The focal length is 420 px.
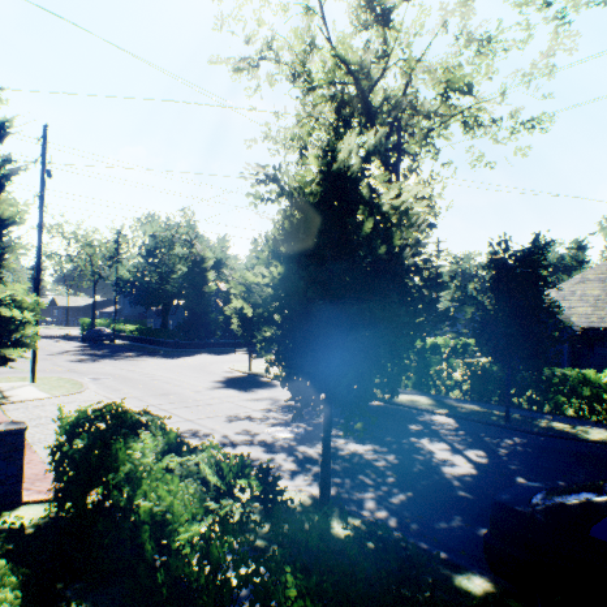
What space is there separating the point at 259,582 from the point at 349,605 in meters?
1.06

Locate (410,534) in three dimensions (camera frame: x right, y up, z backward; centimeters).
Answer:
(172, -373, -673)

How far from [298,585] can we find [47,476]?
794cm

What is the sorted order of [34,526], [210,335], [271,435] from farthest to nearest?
[210,335]
[271,435]
[34,526]

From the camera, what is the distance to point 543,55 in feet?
68.6

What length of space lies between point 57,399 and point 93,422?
1038 cm

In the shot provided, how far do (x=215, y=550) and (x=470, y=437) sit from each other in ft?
36.8

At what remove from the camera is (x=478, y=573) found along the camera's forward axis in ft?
18.2

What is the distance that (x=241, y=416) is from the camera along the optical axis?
554 inches

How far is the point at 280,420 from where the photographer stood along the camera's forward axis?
13749mm

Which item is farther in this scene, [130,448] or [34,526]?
[34,526]

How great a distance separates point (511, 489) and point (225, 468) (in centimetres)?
396

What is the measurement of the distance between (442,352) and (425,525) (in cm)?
3480

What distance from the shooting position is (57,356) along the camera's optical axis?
30194 millimetres

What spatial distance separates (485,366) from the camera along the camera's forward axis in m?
17.7

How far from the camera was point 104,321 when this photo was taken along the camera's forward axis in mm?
64498

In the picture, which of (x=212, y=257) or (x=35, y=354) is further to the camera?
(x=212, y=257)

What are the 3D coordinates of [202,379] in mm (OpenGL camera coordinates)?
(-5362, -4028, -21778)

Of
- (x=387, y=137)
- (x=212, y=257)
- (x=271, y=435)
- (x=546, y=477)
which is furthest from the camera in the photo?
(x=212, y=257)

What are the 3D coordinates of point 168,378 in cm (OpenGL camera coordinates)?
(-716, -397, -2177)

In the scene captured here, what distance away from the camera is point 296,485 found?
8416 millimetres

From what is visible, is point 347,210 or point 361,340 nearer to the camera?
point 361,340

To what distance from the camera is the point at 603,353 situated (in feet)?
76.7
